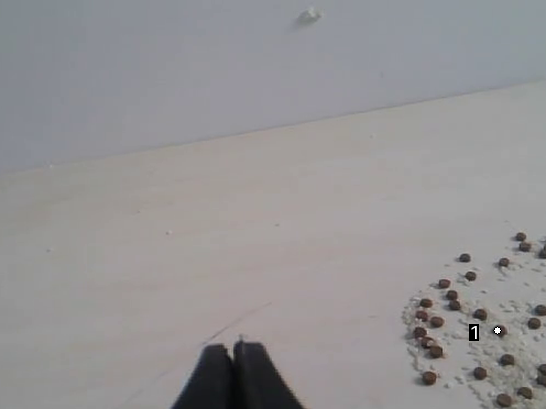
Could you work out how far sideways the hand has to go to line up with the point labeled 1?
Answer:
17.6 cm to the right
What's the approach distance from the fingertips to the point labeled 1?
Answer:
~21.4 cm
